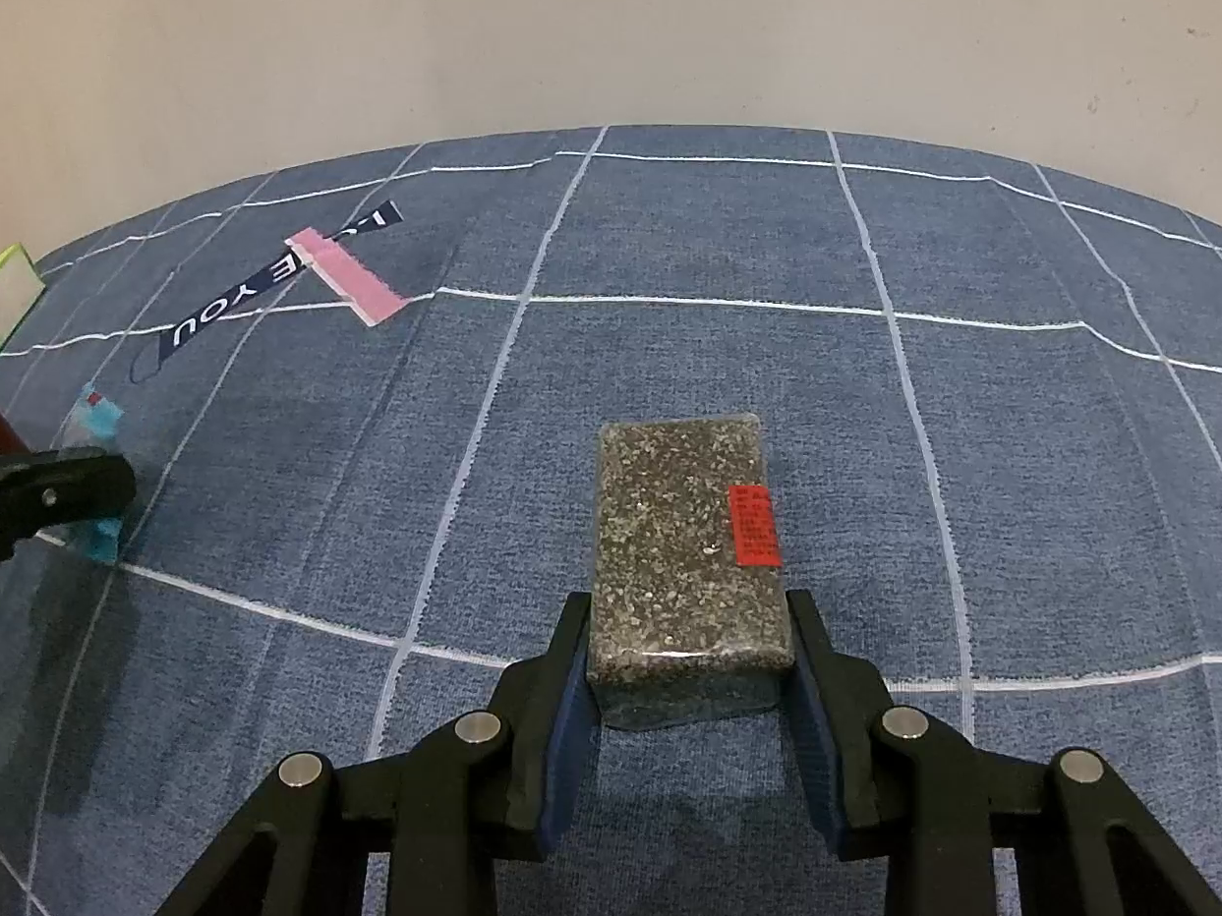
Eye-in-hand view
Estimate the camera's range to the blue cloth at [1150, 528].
13.8 cm, roughly.
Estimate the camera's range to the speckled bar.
10.1 cm, roughly.
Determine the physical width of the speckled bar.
The speckled bar: about 3.3 cm.
